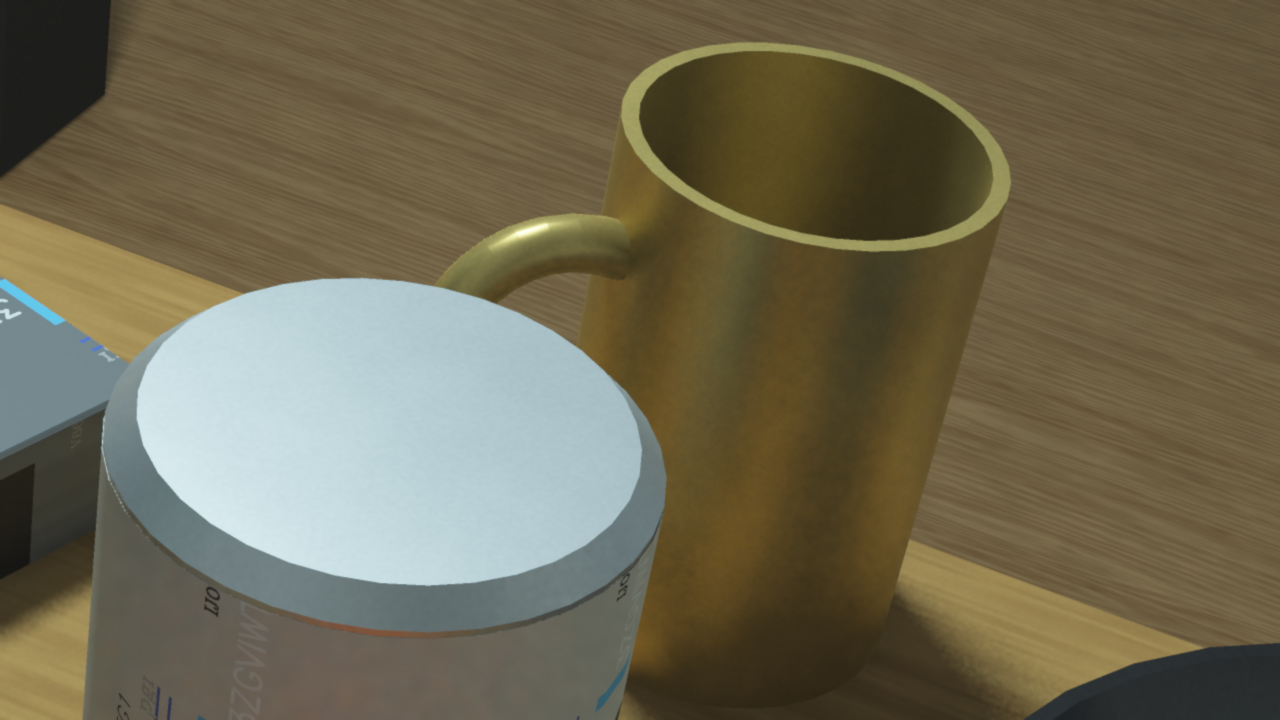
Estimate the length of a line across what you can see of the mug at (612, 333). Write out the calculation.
Physical size ≈ 9.2 cm
Opposite edges: (436, 282), (940, 428)
Apparent size = √((940 − 436)² + (428 − 282)²) = 525 px
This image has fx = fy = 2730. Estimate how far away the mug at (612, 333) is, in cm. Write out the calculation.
Depth = focal length × physical size ÷ apparent size = 2730 × 9.2 ÷ 525 = 47.8 cm
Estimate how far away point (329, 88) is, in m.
2.317
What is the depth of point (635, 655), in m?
0.485
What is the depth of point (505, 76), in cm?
238.5
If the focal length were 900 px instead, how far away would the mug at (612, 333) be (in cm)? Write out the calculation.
Depth = focal length × physical size ÷ apparent size = 900 × 9.2 ÷ 525 = 15.8 cm
